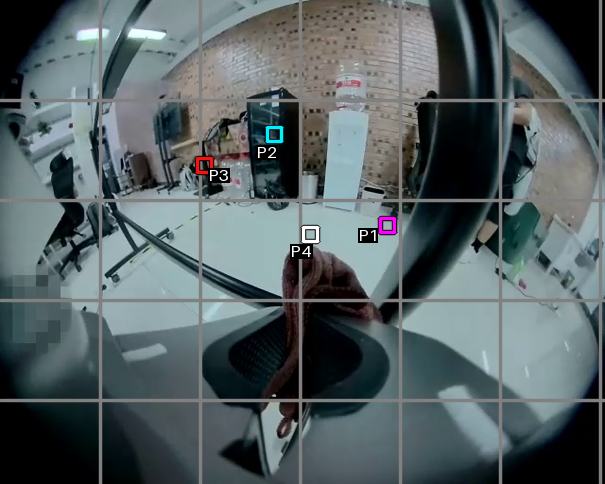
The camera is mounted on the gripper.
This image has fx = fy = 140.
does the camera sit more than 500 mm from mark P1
yes
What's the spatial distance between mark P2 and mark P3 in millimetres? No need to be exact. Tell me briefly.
Looks like 1166 mm.
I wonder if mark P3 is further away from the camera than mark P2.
yes
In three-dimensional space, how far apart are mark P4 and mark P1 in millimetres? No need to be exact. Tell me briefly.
My estimate is 653 mm.
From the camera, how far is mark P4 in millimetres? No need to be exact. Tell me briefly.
Somewhere near 930 mm.
